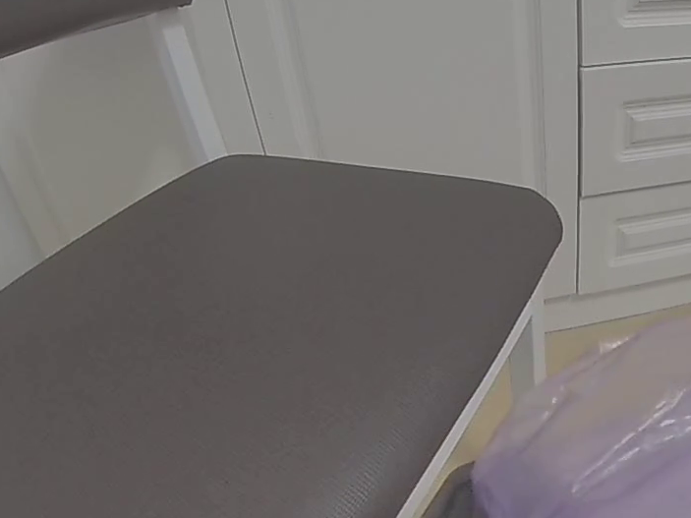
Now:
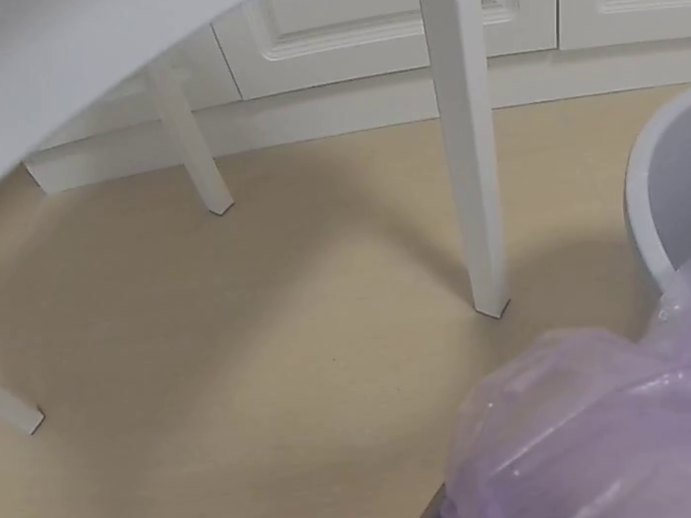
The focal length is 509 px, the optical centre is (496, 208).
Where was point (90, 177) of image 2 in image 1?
hidden
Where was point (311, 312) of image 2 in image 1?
hidden
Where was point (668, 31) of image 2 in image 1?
[664, 273]
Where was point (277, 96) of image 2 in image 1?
hidden
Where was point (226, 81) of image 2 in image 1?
hidden
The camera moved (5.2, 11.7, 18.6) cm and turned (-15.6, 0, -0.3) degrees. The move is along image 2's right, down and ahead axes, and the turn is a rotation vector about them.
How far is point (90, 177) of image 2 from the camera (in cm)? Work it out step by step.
Match in image 1: hidden, so can't triangulate
Depth ≈ 63.1 cm
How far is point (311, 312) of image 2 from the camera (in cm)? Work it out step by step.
Match in image 1: hidden, so can't triangulate
Depth ≈ 47.3 cm
